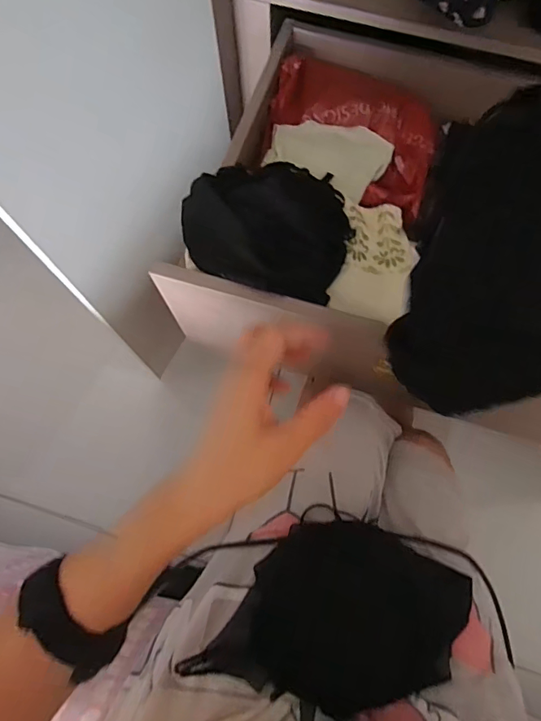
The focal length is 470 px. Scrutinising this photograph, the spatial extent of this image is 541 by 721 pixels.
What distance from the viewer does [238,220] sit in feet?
1.653

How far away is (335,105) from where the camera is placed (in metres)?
0.646

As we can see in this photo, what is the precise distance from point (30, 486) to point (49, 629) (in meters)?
1.045

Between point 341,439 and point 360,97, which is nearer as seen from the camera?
point 341,439

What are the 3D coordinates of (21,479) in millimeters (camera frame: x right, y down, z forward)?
(-599, 284, 1186)

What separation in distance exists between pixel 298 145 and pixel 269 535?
49.2 centimetres

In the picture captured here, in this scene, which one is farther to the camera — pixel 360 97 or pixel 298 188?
pixel 360 97

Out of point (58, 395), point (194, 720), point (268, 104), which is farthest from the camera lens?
point (58, 395)

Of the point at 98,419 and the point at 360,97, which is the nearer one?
the point at 360,97

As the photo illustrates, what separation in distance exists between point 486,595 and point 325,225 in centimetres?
42.1

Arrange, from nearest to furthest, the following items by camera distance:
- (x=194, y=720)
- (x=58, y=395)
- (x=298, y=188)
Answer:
(x=194, y=720)
(x=298, y=188)
(x=58, y=395)

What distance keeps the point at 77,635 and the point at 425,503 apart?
0.349 m

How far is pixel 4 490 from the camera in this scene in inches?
45.87

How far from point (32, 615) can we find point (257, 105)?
1.986ft

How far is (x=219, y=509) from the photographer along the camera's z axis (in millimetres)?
280

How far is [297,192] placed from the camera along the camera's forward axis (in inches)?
21.32

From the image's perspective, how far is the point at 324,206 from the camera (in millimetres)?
554

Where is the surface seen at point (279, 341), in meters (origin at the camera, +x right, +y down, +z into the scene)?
(0.006, -0.013, 0.298)

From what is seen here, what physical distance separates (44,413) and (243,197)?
92.9 cm

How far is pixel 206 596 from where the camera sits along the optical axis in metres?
0.442

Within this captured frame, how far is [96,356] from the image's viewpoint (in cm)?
125.8

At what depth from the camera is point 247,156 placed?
0.624 meters

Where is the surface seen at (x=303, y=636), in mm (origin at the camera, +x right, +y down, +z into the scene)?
(31, 244, 434)
